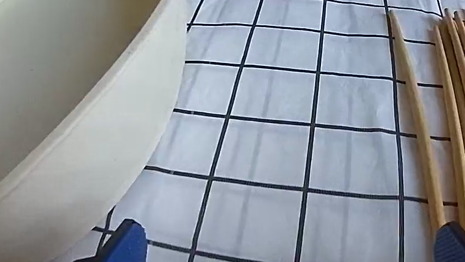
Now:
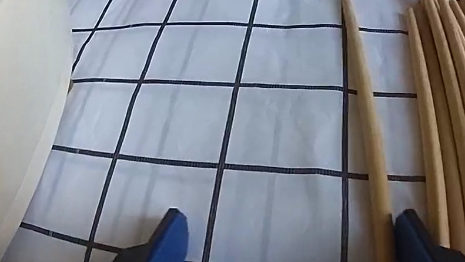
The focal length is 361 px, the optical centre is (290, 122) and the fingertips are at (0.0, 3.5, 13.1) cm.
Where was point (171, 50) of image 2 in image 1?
[263, 45]
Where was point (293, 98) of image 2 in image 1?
[359, 83]
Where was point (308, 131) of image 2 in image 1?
[371, 104]
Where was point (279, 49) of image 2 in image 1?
[345, 50]
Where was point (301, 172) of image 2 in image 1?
[370, 132]
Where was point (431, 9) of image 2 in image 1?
[452, 29]
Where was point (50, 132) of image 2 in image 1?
[172, 102]
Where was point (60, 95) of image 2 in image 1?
[179, 75]
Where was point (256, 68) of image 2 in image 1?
[330, 62]
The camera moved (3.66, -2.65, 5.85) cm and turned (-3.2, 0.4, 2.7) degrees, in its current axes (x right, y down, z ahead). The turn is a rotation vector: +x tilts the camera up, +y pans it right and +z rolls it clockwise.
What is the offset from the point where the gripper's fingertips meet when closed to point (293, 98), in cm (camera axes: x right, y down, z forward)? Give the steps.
In image 1: (359, 83)
Lens distortion: small
Corrected for the turn = (359, 83) rotated by (3.2, -0.4, -2.7) degrees = (355, 59)
Disparity in x = 355 − 293 = 62 px
Pixels from centre = 355 − 290 = 65 px
Depth = (focal length × move right − pixels from centre × move ahead) / disparity = (361 × 3.66 − 65 × 5.85) / 62 = (1321.26 − 380.25) / 62 = 941.01 / 62 = 15.2 cm
Right of the camera = (x − centre x) × depth / focal length = (293 − 290) × 15.2 / 361 = 0.1 cm
Down from the camera = (y − centre y) × depth / focal length = (98 − 122) × 15.2 / 361 = -1.0 cm
From the fingertips = (right, down, depth) − fingertips = (0.1, -1.0, 15.2) − (0.0, 3.5, 13.1) = (0.1, -4.5, 2.1) cm
If I closed now, would that point be between the fingertips? no
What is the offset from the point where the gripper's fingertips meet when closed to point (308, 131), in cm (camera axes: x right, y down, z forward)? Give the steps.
In image 1: (371, 104)
Lens distortion: small
Corrected for the turn = (371, 104) rotated by (3.2, -0.4, -2.7) degrees = (367, 80)
Disparity in x = 367 − 308 = 59 px
Pixels from centre = 367 − 290 = 77 px
Depth = (focal length × move right − pixels from centre × move ahead) / disparity = (361 × 3.66 − 77 × 5.85) / 59 = (1321.26 − 450.45) / 59 = 870.81 / 59 = 14.8 cm
Right of the camera = (x − centre x) × depth / focal length = (308 − 290) × 14.8 / 361 = 0.7 cm
Down from the camera = (y − centre y) × depth / focal length = (131 − 122) × 14.8 / 361 = 0.4 cm
From the fingertips = (right, down, depth) − fingertips = (0.7, 0.4, 14.8) − (0.0, 3.5, 13.1) = (0.7, -3.1, 1.7) cm
If I closed now, would that point be between the fingertips? no
